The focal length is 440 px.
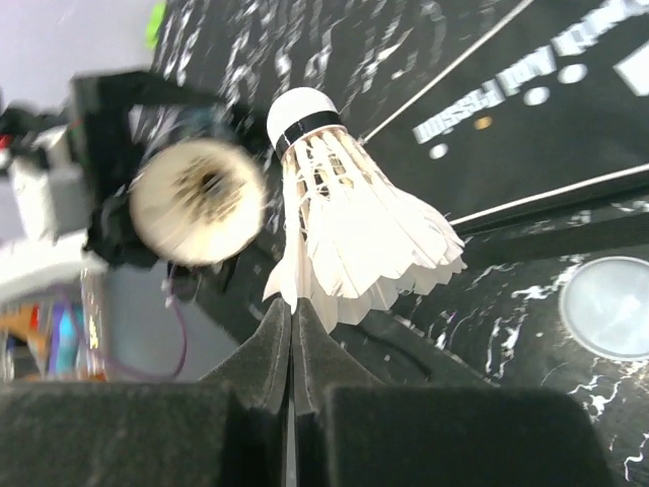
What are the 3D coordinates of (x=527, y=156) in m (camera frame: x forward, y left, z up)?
(0.314, -0.141, 0.060)

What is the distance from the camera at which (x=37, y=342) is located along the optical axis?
0.95 metres

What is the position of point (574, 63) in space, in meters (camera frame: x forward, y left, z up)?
(0.296, -0.164, 0.118)

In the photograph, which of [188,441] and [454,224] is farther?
[454,224]

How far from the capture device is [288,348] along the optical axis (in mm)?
96

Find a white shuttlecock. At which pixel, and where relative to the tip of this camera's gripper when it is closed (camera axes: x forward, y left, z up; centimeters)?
(355, 233), offset (-1.6, -2.0, 2.4)

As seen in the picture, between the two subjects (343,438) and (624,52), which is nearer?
(343,438)

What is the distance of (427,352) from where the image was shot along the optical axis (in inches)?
15.17

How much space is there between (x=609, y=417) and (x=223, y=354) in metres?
0.42

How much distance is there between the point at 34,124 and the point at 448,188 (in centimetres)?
31.8

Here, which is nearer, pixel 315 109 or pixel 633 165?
pixel 315 109

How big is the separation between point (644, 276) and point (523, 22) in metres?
0.19

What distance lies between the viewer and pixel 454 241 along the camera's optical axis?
0.432 feet

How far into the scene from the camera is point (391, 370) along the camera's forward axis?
0.41 m

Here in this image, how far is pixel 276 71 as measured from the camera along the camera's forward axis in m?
0.51

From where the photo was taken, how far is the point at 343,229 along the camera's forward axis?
0.440ft

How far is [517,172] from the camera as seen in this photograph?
0.32 meters

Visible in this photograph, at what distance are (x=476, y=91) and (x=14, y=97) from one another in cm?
67.0
